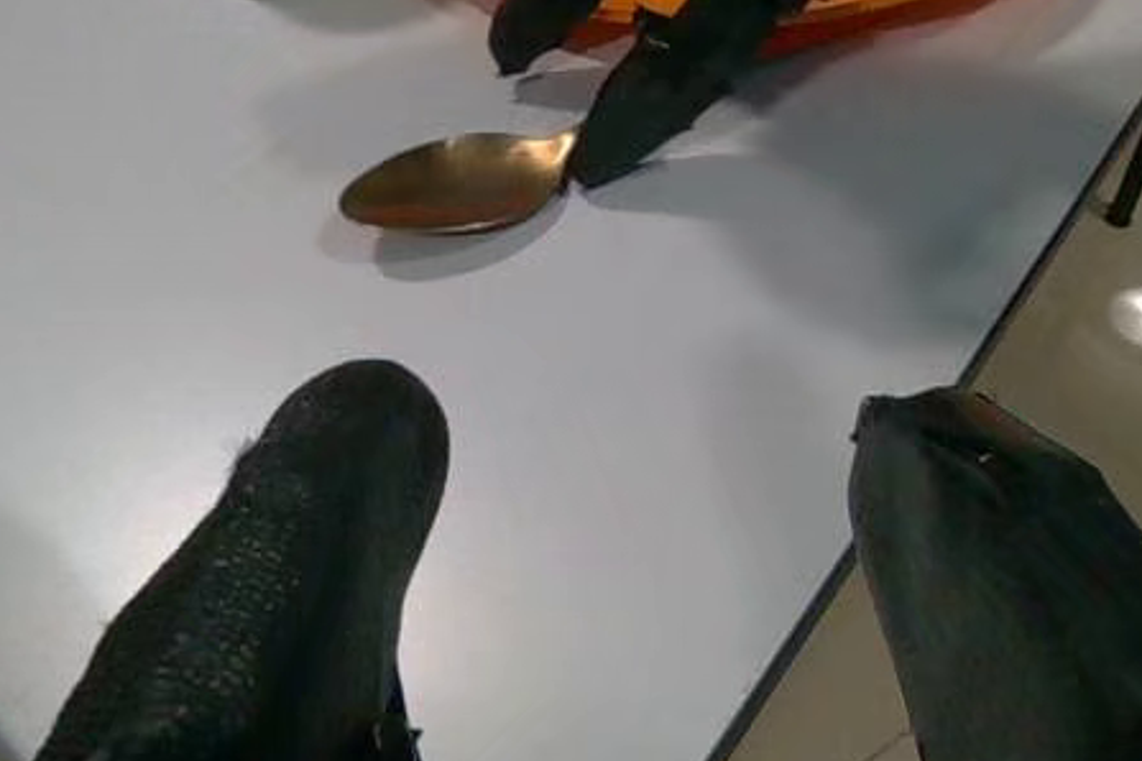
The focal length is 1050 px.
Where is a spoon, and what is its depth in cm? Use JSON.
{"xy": [481, 182], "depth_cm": 29.3}
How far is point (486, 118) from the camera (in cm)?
32.1
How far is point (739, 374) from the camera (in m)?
0.252
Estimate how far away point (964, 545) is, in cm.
7.6
